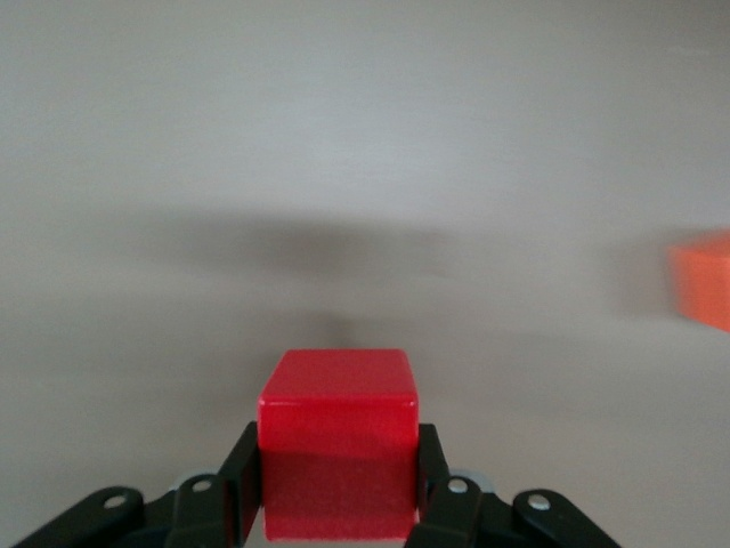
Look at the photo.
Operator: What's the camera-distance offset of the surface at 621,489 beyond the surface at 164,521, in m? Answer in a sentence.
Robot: With the surface at 164,521 set to zero depth, the surface at 621,489 sits at 0.219 meters.
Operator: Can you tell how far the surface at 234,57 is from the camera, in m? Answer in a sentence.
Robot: The camera sees the surface at 234,57 at a depth of 0.248 meters.
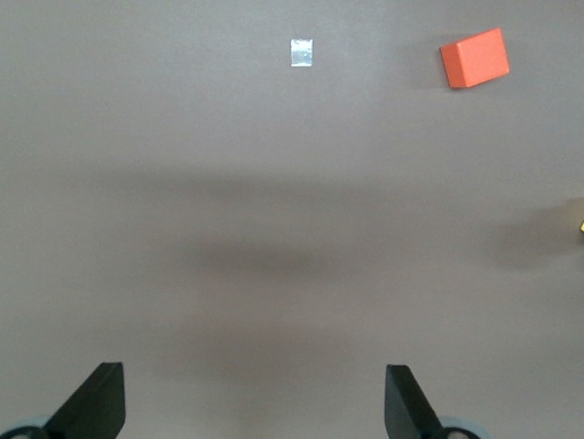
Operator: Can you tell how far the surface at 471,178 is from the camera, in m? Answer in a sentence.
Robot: The camera sees the surface at 471,178 at a depth of 0.557 meters.
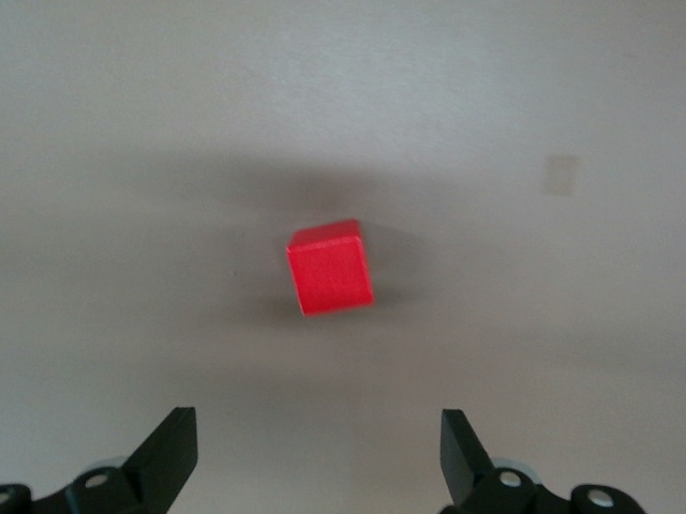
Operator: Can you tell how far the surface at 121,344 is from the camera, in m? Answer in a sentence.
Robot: The camera sees the surface at 121,344 at a depth of 0.341 meters.
